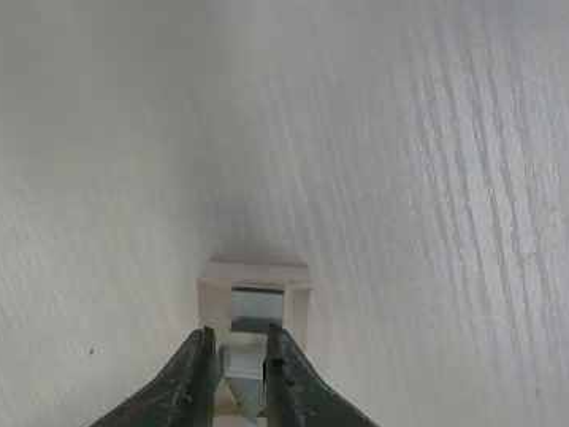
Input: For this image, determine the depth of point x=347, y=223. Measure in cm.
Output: 17.1cm.
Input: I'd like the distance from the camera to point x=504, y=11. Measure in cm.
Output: 15.8cm.
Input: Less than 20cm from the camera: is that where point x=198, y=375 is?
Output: Yes.
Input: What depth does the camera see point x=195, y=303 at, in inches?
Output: 7.0in.
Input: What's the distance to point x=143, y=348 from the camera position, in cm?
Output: 18.1cm.
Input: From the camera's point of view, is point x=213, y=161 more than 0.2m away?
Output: No.
